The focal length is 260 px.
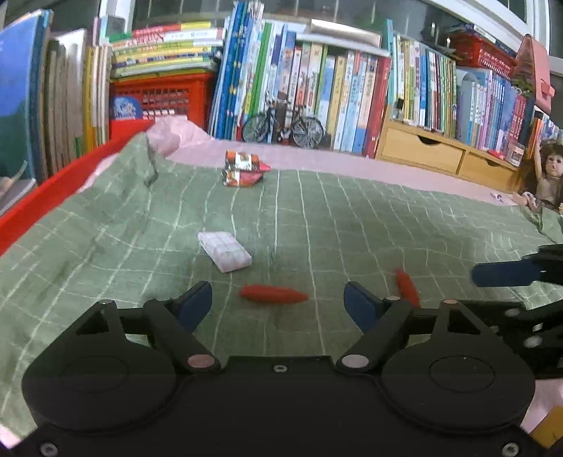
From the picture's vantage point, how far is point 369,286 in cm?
19.6

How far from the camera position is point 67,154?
31.0cm

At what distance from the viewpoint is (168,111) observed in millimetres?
446

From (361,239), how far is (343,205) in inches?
2.71

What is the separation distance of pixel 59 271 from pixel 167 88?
1.337 feet

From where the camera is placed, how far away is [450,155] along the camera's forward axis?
53.0cm

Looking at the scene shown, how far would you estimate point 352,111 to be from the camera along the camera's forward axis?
52.3cm

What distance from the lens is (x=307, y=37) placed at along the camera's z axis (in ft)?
1.394

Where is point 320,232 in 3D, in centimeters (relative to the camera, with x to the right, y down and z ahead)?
(3.9, 1.0, 25.3)

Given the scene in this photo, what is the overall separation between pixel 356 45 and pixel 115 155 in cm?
48.4

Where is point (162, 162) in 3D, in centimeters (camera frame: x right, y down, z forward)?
(-16.1, -8.3, 33.2)

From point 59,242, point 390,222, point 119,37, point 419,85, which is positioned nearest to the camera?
point 59,242

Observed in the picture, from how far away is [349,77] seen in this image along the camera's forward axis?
0.483 metres

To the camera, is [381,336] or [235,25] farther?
[235,25]

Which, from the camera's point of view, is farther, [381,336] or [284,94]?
[284,94]

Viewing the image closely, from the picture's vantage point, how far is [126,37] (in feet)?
1.209

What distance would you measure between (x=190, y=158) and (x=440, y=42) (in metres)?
0.851

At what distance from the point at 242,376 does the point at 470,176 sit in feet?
2.363

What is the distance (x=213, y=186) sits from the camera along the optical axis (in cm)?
30.2

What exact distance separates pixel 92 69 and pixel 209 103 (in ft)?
0.809

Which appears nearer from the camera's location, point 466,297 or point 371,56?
point 466,297

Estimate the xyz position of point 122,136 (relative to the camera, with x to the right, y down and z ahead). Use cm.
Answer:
(-23.7, -13.0, 33.4)

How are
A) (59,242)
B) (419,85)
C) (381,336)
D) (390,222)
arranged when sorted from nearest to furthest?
(381,336) < (59,242) < (390,222) < (419,85)
